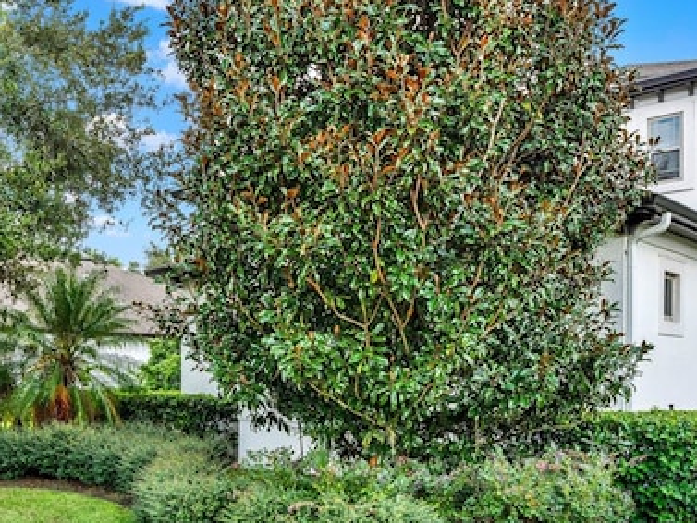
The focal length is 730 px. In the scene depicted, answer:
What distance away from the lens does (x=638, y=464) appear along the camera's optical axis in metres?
6.53

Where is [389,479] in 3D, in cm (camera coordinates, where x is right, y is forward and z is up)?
(32, 560, -170)

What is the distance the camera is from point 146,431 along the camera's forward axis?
33.2 feet

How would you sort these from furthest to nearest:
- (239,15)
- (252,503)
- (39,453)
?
1. (39,453)
2. (239,15)
3. (252,503)

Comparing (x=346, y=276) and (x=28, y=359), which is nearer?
(x=346, y=276)

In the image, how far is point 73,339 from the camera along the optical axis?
447 inches

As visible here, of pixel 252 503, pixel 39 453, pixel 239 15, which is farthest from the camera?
pixel 39 453

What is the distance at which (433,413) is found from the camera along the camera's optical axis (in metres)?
6.18

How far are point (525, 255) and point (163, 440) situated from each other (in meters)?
5.56

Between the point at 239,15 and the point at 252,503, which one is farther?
the point at 239,15

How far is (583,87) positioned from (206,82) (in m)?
3.30

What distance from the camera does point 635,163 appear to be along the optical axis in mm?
6899

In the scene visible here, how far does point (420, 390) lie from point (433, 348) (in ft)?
1.14

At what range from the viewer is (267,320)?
19.0 ft

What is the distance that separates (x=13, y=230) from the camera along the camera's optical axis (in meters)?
7.74

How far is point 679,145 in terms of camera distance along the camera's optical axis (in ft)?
40.1

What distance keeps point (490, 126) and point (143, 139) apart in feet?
34.3

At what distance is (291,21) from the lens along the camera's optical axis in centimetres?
606

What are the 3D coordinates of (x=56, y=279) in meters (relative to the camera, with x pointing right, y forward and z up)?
(-4.42, 11.30, -0.29)

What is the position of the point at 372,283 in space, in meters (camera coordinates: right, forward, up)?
(0.19, 5.68, -0.18)

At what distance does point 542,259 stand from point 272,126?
244 centimetres

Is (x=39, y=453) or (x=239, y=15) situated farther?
(x=39, y=453)

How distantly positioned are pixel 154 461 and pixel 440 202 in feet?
14.3
